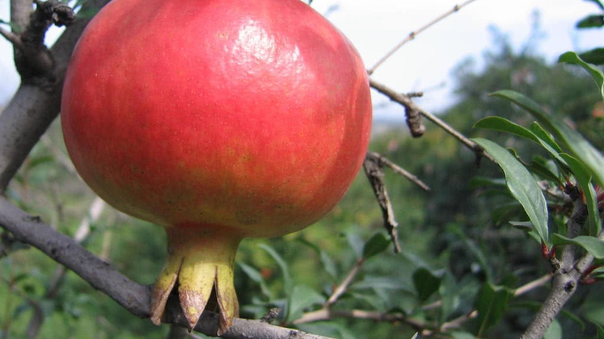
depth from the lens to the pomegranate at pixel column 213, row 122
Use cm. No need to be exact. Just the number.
19
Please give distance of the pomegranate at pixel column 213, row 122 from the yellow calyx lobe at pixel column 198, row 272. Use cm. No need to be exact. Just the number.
5
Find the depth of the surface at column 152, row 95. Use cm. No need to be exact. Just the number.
19
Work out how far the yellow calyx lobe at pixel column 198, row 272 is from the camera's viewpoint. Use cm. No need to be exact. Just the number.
21
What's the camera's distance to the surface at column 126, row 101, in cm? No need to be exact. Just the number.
19
